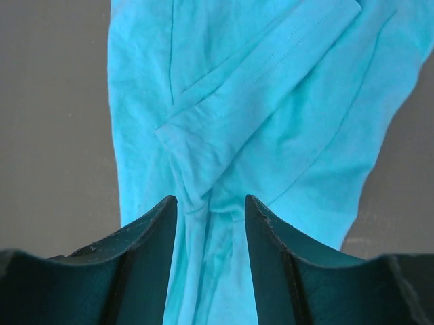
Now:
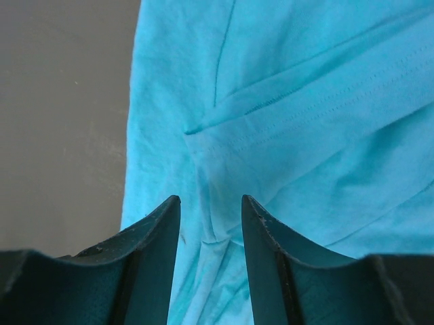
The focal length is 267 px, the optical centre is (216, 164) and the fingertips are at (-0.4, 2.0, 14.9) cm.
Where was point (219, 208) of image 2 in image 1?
[190, 178]
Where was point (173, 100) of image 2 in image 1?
[143, 108]
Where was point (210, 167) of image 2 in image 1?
[178, 150]
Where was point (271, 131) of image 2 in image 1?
[216, 111]
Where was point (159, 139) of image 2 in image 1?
[138, 141]
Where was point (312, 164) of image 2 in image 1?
[252, 129]
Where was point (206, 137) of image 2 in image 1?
[170, 126]
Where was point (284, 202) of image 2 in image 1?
[241, 166]
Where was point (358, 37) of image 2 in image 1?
[260, 34]
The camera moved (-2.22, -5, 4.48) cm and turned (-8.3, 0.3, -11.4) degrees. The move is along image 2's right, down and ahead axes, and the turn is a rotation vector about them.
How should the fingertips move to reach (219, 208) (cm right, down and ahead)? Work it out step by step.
Match in image 1: (190, 178)
Lens distortion: small
Corrected for the turn = (190, 178) rotated by (8.3, -0.3, 11.4) degrees = (190, 134)
Parallax in y = 134 - 208 = -74 px
Pixels from centre = 134 - 164 = -30 px
Depth = (focal length · move down - pixels from centre · move ahead) / parallax = (267 · (-5) - (-30) · 4.48) / (-74) = (-1335 - (-134.4)) / (-74) = -1200.6 / (-74) = 16.2 cm
Right of the camera = (x - centre x) · depth / focal length = (219 - 216) · 16.2 / 267 = 0.2 cm
Down from the camera = (y - centre y) · depth / focal length = (208 - 164) · 16.2 / 267 = 2.7 cm
From the fingertips = (right, down, depth) - fingertips = (0.2, 2.7, 16.2) - (-0.4, 2.0, 14.9) = (0.6, 0.7, 1.3) cm
Would closing now pinch that exact spot? maybe
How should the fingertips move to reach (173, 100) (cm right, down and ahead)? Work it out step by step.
Match in image 1: (143, 108)
Lens distortion: small
Corrected for the turn = (143, 108) rotated by (8.3, -0.3, 11.4) degrees = (155, 52)
Parallax in y = 52 - 100 = -48 px
Pixels from centre = 52 - 164 = -112 px
Depth = (focal length · move down - pixels from centre · move ahead) / parallax = (267 · (-5) - (-112) · 4.48) / (-48) = (-1335 - (-501.76)) / (-48) = -833.24 / (-48) = 17.4 cm
Right of the camera = (x - centre x) · depth / focal length = (173 - 216) · 17.4 / 267 = -2.8 cm
Down from the camera = (y - centre y) · depth / focal length = (100 - 164) · 17.4 / 267 = -4.2 cm
From the fingertips = (right, down, depth) - fingertips = (-2.8, -4.2, 17.4) - (-0.4, 2.0, 14.9) = (-2.4, -6.2, 2.5) cm
Would closing now pinch that exact spot? no
